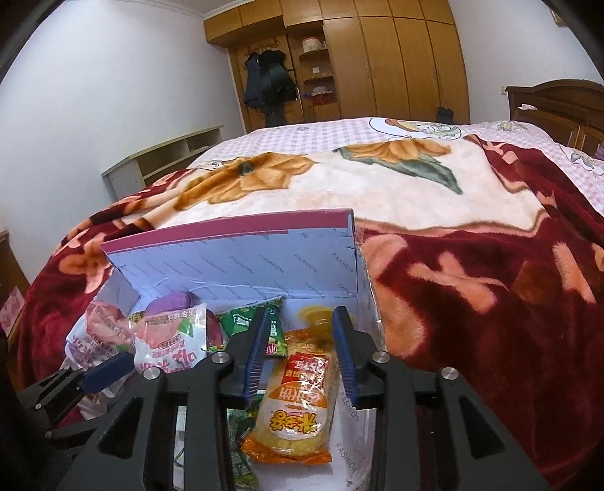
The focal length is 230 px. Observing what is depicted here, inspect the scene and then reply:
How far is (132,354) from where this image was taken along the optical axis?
140 millimetres

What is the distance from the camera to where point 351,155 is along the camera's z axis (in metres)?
0.54

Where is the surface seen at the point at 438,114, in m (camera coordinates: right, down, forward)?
(1.544, -1.586, 1.949)

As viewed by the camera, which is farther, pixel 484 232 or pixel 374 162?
pixel 374 162

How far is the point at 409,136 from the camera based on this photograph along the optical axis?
582mm

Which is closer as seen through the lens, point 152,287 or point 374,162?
point 152,287

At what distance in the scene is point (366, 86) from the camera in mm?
2023

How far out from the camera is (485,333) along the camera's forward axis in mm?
107

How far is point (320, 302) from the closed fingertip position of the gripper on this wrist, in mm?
64

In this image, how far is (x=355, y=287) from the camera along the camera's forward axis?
18.0 centimetres

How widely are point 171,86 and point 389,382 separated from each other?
259.1cm

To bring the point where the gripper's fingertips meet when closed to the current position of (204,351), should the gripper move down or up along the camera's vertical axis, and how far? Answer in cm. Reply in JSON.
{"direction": "down", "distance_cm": 3.0}

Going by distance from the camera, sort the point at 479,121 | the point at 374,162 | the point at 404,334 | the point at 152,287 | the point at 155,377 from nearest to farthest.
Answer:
the point at 155,377 < the point at 404,334 < the point at 152,287 < the point at 374,162 < the point at 479,121

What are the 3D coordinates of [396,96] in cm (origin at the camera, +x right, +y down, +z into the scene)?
(105.6, -176.7, 201.1)

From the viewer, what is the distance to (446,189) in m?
0.35

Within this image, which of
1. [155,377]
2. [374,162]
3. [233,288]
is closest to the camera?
[155,377]

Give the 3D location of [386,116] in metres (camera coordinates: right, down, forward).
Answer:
(0.956, -1.569, 2.186)

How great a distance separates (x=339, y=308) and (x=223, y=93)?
10.930 feet

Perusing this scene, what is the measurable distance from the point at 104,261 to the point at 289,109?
10.479 ft

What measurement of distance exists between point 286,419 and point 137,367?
0.403 ft

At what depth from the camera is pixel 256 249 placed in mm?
167

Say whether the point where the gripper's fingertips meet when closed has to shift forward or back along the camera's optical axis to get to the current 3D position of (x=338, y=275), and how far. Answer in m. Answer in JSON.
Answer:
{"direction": "forward", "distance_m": 0.044}

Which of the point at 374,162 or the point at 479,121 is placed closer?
the point at 374,162

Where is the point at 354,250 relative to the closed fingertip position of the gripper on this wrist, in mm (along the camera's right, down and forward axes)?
(33, -39, 22)

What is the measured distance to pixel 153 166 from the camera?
4.132ft

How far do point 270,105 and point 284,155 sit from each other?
2.71 m

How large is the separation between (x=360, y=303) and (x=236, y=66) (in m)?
3.75
